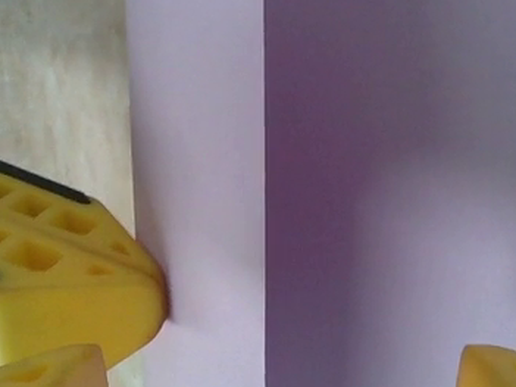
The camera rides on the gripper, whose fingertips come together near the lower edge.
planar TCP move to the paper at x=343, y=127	15 mm to the right, then 18 mm up.
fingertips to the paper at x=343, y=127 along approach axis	60 mm.
